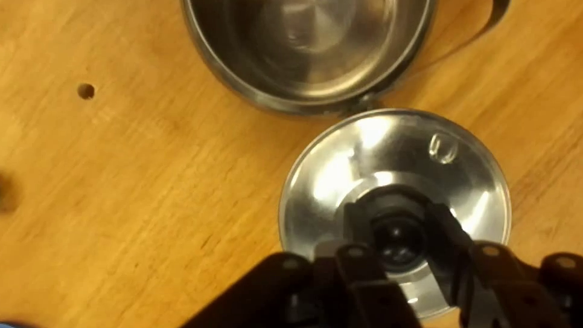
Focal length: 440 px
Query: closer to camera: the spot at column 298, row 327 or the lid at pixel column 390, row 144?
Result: spot at column 298, row 327
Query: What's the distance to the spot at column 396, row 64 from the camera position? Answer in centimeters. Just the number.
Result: 21.1
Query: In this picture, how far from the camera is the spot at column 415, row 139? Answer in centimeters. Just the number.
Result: 17.7
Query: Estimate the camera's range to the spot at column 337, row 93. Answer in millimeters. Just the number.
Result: 244
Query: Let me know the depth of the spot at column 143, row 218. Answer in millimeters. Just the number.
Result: 278
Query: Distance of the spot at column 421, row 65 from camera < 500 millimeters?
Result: Yes
